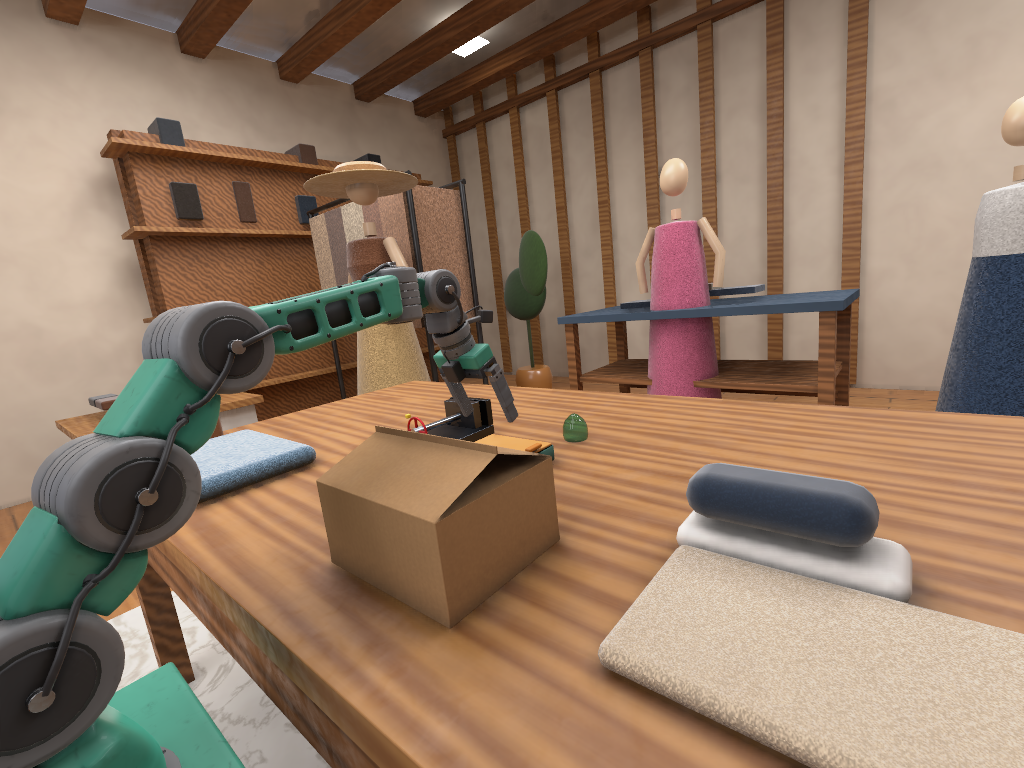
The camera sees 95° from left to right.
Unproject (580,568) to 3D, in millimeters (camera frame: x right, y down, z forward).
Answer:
(89, 240, 609)

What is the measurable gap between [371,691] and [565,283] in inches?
212.25

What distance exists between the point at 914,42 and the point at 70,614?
5.15 m

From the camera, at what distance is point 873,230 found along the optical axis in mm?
3731

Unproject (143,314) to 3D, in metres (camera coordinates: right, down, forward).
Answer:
(-3.088, -0.582, 3.916)

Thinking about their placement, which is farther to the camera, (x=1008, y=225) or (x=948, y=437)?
(x=1008, y=225)

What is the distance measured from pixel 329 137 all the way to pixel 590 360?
12.584 feet

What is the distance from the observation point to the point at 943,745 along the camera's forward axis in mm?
321

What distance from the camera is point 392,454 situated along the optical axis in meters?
0.66

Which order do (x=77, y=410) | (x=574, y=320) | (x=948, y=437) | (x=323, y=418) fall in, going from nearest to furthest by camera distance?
(x=948, y=437), (x=323, y=418), (x=574, y=320), (x=77, y=410)

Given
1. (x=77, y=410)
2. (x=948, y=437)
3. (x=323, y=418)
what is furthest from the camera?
(x=77, y=410)

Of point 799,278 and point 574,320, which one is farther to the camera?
point 799,278

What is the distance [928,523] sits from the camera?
2.045 ft

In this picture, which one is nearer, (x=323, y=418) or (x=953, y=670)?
(x=953, y=670)

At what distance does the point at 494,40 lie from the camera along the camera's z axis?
16.441 ft

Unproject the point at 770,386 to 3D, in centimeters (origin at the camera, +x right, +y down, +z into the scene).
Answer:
(146.1, 1.4, 264.2)

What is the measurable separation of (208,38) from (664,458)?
5.07m

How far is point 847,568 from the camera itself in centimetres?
49.6

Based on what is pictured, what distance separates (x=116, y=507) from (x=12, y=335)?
14.446ft

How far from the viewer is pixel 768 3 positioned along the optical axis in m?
3.78

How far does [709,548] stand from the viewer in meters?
0.58

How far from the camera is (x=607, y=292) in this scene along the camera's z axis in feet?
17.21

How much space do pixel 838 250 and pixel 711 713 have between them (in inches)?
180.05
